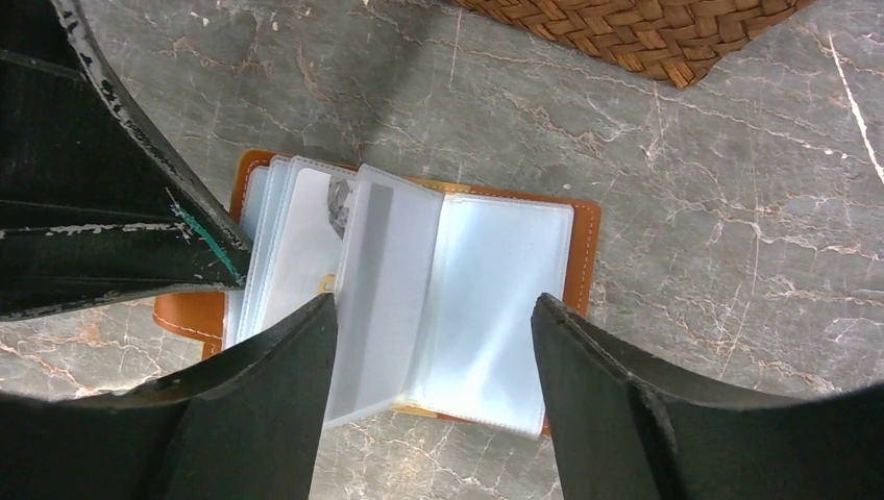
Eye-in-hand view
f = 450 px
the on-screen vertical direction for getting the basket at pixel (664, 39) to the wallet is down
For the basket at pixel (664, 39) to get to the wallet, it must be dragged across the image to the left.
